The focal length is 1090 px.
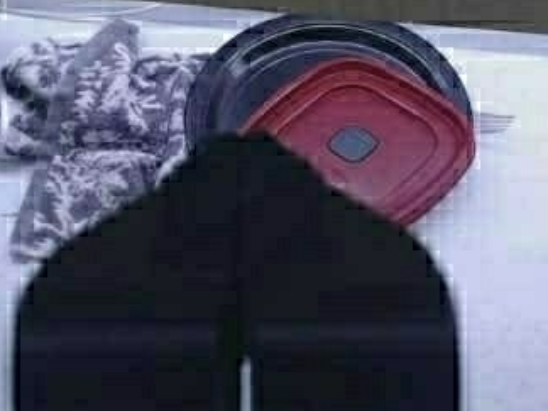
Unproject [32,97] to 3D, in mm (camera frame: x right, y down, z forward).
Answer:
(-167, -75, 755)

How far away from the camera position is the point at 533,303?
687 mm

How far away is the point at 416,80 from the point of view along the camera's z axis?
76.7 cm

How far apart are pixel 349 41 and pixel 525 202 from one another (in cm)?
17.2

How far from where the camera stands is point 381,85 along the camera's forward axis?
2.501ft

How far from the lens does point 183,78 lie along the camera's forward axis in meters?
0.78

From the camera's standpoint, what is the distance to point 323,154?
73.6 centimetres

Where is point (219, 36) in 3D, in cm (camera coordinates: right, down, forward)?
(-4.1, -12.7, 81.0)

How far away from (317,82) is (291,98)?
0.02 metres

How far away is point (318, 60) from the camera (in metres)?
0.78

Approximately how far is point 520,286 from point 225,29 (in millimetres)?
289

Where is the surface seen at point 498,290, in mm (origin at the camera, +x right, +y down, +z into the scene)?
(141, 53, 693)

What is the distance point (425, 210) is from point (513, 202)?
0.215ft

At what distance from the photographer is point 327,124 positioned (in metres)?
0.75

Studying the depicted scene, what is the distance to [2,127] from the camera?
76.8 centimetres

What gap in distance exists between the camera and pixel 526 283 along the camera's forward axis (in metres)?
0.69

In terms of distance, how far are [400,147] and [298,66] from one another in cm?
9.9

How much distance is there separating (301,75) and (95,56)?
5.94 inches
